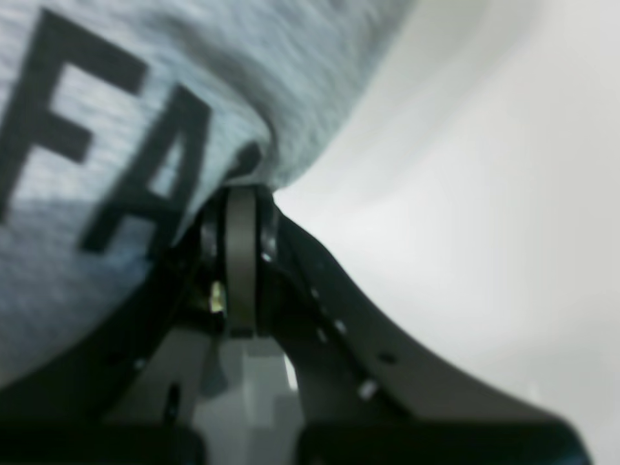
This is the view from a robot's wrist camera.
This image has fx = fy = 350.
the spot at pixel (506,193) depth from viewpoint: 12.6cm.
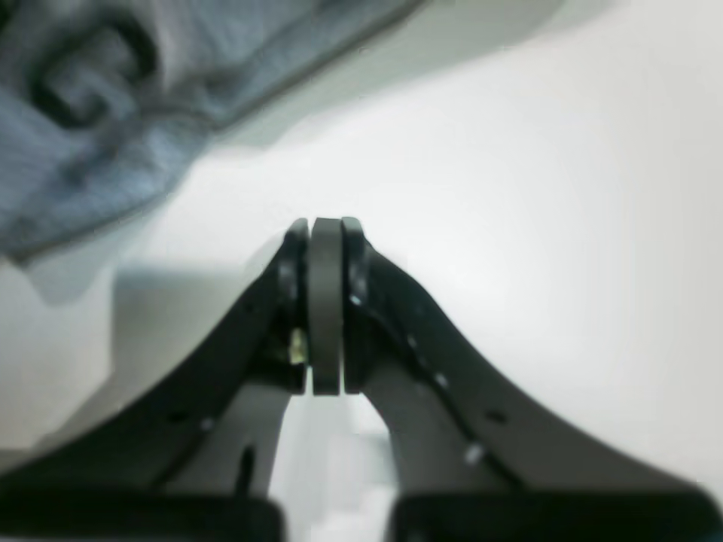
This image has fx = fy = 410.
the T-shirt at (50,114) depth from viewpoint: 12.5cm.
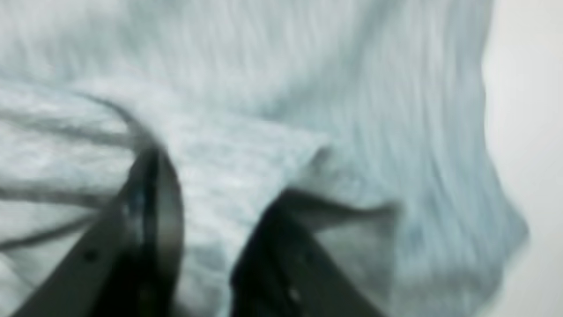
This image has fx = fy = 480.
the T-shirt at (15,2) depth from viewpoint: 13.7cm.
